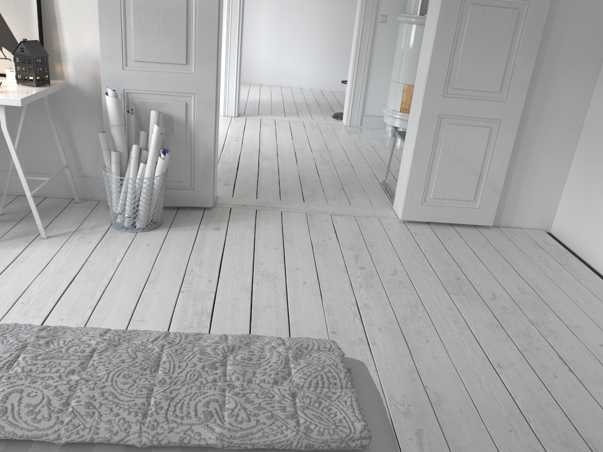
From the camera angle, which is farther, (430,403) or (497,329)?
(497,329)

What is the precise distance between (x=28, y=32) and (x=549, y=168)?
11.3ft

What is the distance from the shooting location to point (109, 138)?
320 cm

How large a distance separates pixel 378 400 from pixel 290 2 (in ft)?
27.2

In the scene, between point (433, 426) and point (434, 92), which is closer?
point (433, 426)

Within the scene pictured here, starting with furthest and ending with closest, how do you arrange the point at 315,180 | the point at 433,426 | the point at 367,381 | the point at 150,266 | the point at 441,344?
the point at 315,180 → the point at 150,266 → the point at 441,344 → the point at 433,426 → the point at 367,381

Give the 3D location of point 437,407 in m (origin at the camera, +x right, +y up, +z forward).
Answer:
(0.51, -0.69, 1.96)

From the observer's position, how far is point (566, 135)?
3536mm

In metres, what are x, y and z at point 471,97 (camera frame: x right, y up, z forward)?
(1.08, 0.81, 3.33)

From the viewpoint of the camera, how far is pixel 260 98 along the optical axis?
303 inches

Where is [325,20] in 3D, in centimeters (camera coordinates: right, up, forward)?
(39, 336, 859)

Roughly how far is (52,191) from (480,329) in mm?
2789

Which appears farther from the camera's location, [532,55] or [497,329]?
[532,55]

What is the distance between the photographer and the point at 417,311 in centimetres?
258

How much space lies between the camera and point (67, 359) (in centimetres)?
110

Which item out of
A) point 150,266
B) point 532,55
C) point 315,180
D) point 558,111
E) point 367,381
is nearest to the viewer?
point 367,381

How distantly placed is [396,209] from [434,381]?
1880mm

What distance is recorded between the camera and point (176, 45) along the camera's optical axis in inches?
121

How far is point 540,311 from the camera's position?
2.70m

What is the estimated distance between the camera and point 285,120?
21.1 ft

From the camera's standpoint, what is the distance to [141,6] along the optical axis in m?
2.95

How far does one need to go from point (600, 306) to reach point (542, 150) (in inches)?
47.8

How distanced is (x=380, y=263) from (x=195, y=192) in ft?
4.31
